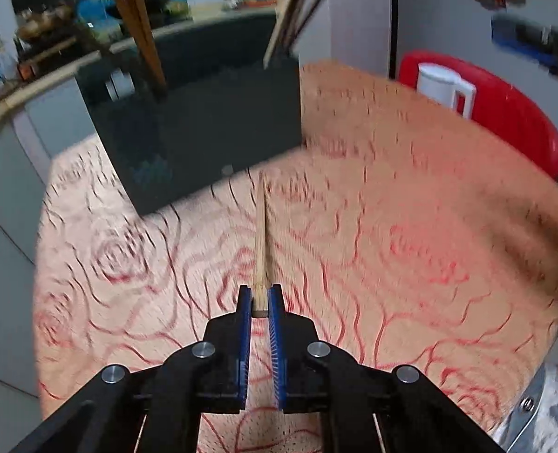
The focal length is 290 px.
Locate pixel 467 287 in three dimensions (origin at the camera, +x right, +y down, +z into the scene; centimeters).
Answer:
(15.7, 5.0, 19.7)

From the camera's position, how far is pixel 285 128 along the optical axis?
1.011 ft

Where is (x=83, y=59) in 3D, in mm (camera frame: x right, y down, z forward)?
(-688, -606, 719)

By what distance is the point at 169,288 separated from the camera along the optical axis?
21.7 centimetres

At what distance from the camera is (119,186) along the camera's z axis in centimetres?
31.7

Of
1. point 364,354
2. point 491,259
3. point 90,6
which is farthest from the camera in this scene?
point 90,6

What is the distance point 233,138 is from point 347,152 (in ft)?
0.451

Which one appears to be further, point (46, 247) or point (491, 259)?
point (46, 247)

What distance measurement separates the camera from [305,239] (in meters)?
0.244

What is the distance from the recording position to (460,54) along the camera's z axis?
4.827 feet

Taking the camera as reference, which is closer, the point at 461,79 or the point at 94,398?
the point at 94,398

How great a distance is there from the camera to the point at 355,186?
0.285 meters

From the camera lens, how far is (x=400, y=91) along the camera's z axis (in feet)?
1.508

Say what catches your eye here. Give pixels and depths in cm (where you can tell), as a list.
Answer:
- pale wooden chopstick [261, 237]
- dark grey utensil holder [205, 125]: 24.9 cm
- desk [419, 242]: 23.2 cm

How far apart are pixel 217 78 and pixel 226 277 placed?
6.72 inches

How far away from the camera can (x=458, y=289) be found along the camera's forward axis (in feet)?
0.647

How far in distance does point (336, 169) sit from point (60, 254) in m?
0.320

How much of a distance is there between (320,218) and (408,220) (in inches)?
3.34
